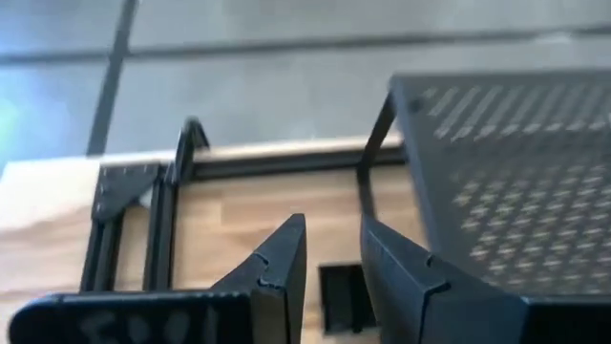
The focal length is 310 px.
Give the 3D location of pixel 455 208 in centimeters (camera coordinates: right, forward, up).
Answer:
(8.5, 17.7, -2.0)

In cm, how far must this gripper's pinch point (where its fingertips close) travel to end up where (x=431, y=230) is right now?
8.7

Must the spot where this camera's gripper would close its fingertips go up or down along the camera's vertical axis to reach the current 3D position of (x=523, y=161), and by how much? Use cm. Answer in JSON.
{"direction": "up", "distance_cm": 2.7}

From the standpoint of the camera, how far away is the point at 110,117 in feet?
4.69

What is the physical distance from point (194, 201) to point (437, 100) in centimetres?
25.8

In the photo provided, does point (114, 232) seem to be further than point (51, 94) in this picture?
No

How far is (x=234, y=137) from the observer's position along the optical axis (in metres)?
1.39

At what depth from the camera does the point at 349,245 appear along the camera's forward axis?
1.045 feet

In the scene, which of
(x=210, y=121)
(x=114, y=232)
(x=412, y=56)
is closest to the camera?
(x=114, y=232)

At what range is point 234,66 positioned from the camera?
157.8 cm

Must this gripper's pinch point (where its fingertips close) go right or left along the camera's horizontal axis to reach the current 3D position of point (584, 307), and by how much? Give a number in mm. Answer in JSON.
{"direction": "right", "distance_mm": 22}

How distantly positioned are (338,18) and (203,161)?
65.94 inches

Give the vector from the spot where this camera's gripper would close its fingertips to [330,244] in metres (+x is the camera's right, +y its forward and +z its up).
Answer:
(0.013, 0.209, -0.052)

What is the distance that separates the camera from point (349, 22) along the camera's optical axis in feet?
5.67

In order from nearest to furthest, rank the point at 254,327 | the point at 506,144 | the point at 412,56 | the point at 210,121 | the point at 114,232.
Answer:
the point at 254,327 < the point at 506,144 < the point at 114,232 < the point at 210,121 < the point at 412,56

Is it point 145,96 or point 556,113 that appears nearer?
point 556,113

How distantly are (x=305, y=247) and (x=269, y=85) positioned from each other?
59.72 inches

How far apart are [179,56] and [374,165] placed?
157.7cm

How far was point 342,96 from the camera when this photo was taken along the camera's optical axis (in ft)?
4.90

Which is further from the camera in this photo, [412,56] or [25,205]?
[412,56]

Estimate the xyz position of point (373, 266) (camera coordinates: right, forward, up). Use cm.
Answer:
(1.9, 8.9, -2.6)

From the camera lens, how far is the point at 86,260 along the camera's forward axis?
0.28m

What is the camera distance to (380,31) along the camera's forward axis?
1.70 meters

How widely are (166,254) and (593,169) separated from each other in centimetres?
33.9

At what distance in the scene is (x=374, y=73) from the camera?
1562mm

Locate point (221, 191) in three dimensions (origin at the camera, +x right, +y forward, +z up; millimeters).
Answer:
(-96, 340, -19)

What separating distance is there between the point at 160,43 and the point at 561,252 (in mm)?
1903
